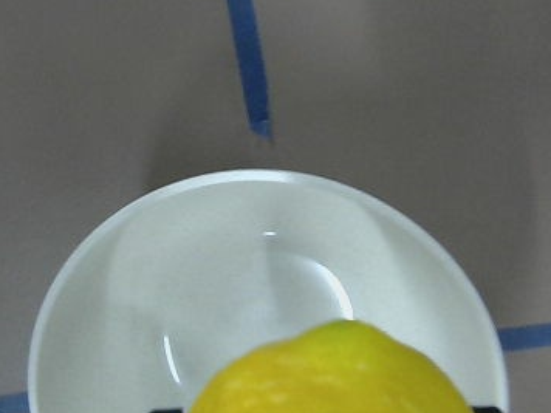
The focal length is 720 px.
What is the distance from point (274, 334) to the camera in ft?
0.973

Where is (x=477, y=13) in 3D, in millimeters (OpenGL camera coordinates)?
(75, 71, -264)

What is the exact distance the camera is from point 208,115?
0.924 ft

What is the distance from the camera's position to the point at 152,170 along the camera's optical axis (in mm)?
289

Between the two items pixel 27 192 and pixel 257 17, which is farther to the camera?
pixel 27 192

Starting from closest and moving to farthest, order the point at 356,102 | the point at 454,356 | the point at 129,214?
the point at 129,214 < the point at 454,356 < the point at 356,102

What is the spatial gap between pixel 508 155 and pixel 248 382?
0.558 ft

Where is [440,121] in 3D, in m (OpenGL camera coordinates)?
(0.063, 0.033, -0.274)

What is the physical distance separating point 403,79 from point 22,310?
7.28 inches

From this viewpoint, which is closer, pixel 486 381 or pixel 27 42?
pixel 486 381

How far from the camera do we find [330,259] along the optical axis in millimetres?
283

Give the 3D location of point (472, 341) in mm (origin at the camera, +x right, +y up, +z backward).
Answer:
(62, -43, -230)

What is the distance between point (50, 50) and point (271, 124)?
9.2 cm

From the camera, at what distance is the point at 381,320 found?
0.928ft

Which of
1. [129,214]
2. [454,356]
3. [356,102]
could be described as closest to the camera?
[129,214]

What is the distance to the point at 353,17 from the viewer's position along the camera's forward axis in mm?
268

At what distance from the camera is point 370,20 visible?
0.880 ft

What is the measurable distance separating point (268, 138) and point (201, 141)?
27 millimetres

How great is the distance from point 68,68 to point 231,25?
6.7 centimetres

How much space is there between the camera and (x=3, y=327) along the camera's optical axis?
31.0cm

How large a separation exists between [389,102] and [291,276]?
7.9cm

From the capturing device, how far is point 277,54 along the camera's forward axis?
0.899 feet

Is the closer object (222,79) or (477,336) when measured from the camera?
(477,336)
